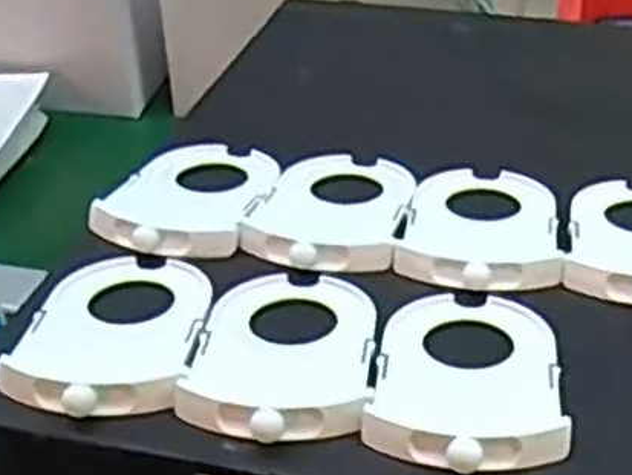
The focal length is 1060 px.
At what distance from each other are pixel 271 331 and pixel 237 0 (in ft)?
1.515

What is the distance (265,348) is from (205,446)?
0.043 meters

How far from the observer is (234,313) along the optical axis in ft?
1.171

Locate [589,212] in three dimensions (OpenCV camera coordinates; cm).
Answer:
(10.5, -1.0, 40.3)

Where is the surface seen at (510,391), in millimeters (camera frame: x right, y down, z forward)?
(58, 46, 315)

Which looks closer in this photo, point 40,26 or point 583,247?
point 583,247

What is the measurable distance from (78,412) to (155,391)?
23 mm

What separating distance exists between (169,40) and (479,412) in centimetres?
53.1

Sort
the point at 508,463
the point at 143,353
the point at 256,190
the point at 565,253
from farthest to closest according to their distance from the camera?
the point at 256,190 > the point at 565,253 > the point at 143,353 > the point at 508,463

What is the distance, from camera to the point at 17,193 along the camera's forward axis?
75.0 centimetres

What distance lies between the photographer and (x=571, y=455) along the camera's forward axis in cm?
29.9

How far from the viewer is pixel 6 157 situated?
743 millimetres

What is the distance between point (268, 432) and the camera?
0.999ft

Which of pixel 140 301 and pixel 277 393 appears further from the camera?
pixel 140 301

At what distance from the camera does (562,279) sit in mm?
367

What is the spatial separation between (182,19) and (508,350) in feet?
1.640

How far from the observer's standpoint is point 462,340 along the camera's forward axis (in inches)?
13.45

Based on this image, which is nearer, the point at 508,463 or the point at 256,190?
the point at 508,463

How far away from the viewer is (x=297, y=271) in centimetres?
37.8

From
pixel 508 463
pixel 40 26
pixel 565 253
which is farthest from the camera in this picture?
pixel 40 26

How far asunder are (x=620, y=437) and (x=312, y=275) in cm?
12.4

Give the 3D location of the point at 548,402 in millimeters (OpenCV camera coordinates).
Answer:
(69, 49, 309)

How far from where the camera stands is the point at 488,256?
371 mm
